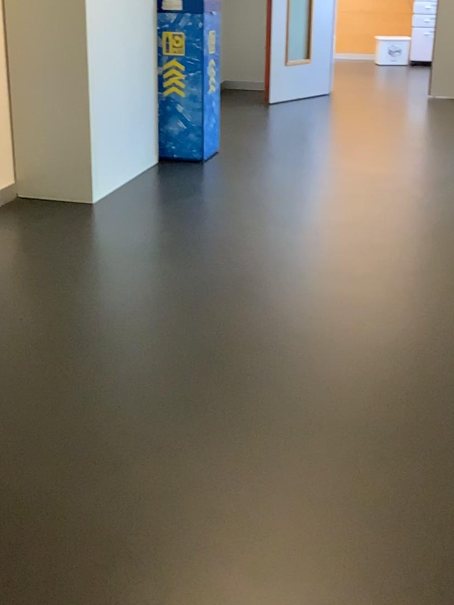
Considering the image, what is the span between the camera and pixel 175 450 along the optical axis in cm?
213

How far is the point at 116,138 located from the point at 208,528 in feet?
9.65

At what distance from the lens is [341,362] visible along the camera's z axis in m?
2.61

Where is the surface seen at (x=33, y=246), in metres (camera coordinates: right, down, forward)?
(-0.79, -0.23, 3.60)

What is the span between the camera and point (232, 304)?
119 inches

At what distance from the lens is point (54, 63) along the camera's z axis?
13.4 feet

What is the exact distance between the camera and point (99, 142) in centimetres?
420

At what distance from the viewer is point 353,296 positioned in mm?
3100

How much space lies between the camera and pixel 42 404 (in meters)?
2.34

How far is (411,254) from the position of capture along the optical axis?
3.54 metres

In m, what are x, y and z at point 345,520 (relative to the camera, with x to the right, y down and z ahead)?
(0.25, 0.46, 1.88)

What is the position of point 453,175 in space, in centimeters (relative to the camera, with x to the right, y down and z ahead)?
(124, -70, 481)

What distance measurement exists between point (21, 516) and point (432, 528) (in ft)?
2.80

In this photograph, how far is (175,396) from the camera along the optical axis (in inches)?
94.4
